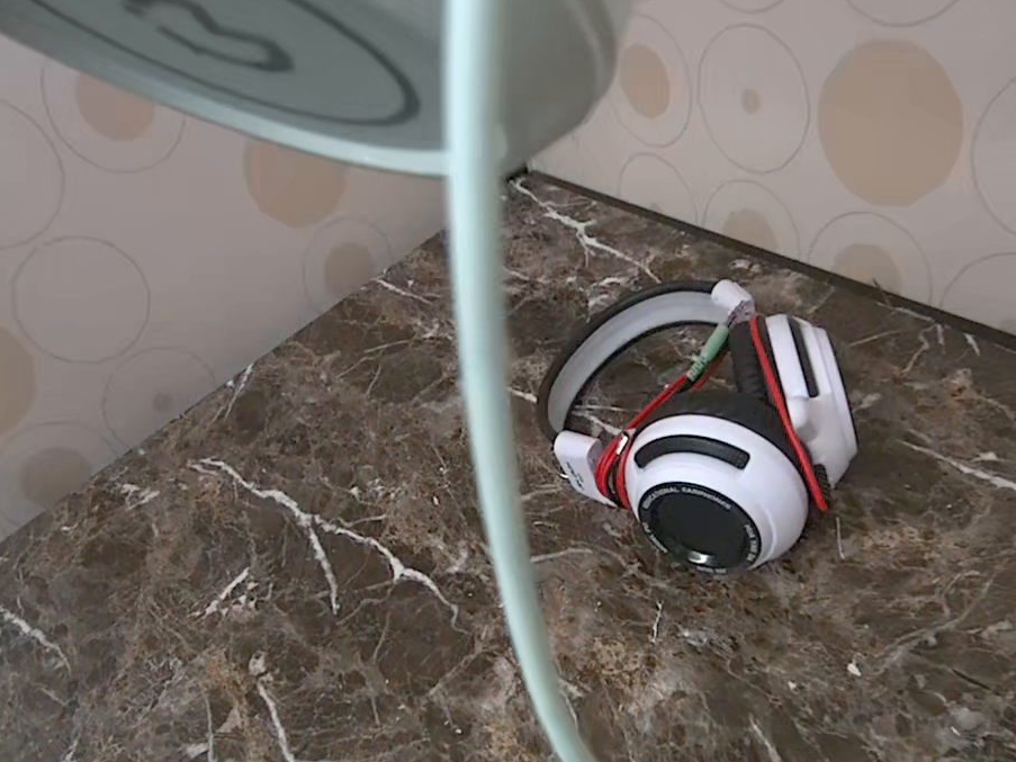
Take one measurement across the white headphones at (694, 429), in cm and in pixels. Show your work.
Real size ≈ 12.6 cm
Endpoints: (636, 515), (772, 316)
Size in the image = sqrt((772 - 636)^2 + (515 - 316)^2) = 241 px
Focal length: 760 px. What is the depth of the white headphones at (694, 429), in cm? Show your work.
Depth = focal length * real size / size in the image = 760 * 12.6 / 241 = 39.7 cm
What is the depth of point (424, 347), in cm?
65.3
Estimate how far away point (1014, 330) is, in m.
0.521
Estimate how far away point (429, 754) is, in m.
0.410
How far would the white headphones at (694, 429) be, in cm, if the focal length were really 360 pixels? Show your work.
Depth = focal length * real size / size in the image = 360 * 12.6 / 241 = 18.8 cm
